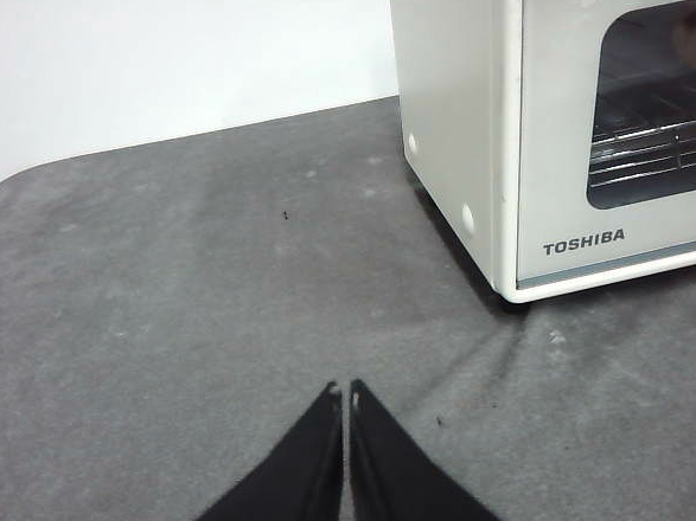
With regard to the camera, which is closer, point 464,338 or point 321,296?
point 464,338

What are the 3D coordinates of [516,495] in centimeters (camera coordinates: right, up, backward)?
(6.9, -9.6, -21.9)

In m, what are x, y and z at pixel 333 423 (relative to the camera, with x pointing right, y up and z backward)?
(-0.003, -0.029, -0.097)

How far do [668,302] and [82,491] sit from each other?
0.318 m

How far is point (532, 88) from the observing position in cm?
21.9

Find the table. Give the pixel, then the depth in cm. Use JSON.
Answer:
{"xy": [195, 291], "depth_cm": 38.4}

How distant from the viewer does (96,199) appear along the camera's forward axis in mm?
560

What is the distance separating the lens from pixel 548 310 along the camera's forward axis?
0.310 metres

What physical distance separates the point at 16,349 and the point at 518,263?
1.061 ft

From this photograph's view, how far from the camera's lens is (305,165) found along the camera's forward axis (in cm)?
55.2

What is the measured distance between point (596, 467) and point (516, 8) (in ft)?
0.610

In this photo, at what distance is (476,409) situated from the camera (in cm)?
25.9

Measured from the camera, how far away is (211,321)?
1.154 ft

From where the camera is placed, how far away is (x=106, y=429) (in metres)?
0.285

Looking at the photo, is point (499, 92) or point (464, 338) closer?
point (499, 92)

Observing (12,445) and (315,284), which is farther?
(315,284)

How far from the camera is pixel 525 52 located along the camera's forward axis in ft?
0.693

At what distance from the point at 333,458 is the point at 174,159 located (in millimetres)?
596
